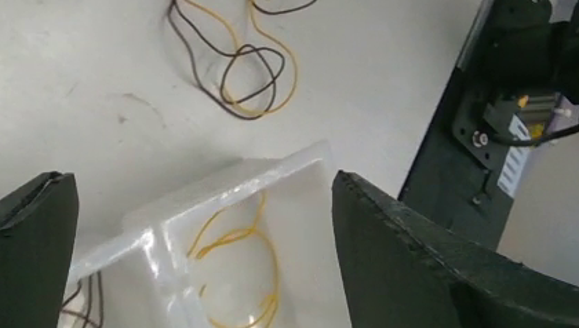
[request] Q: distance between the point at (x=389, y=309) and the point at (x=222, y=33), in cm?
[reply] Somewhere around 33.3 cm.
[request] The point at (x=568, y=299) is how far from the camera, in cm?
[reply] It's about 7.8 cm away.
[request] I'd like the distance from the camera to the point at (x=222, y=33). Measure in cm.
[reply] 41.2 cm, roughly.
[request] Verify: the point at (x=272, y=82) has smaller depth from the camera than the point at (x=389, y=309). (yes/no)
[reply] no
[request] What is the distance between the camera and the point at (x=178, y=193), in cm?
[reply] Roughly 38.8 cm.
[request] Quick one: depth of the point at (x=331, y=239), in cm?
[reply] About 37.8 cm from the camera.
[request] From the camera, how far is the point at (x=207, y=75), in cm?
[reply] About 40.6 cm from the camera.
